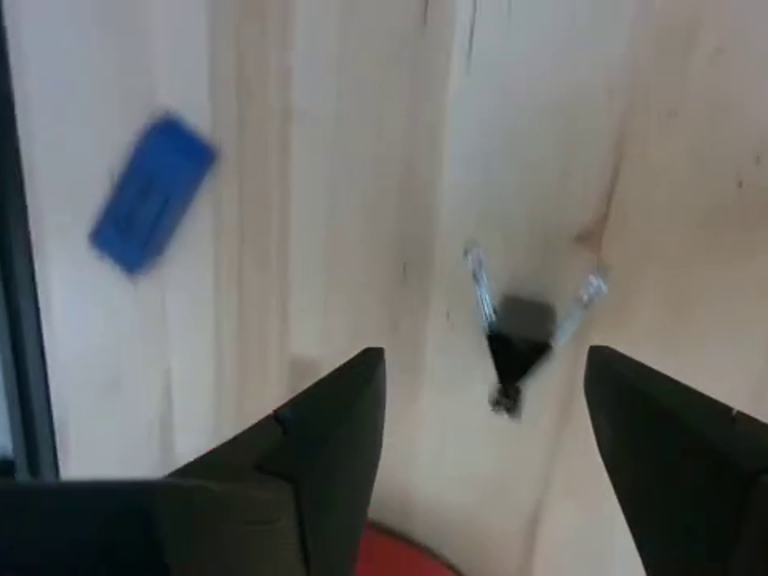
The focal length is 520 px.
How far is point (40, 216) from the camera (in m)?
0.174
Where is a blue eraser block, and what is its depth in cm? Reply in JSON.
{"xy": [152, 191], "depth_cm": 15.2}
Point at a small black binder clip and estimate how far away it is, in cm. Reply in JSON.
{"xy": [520, 333], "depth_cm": 14.6}
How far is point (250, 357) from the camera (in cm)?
16.9
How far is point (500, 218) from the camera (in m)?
0.141
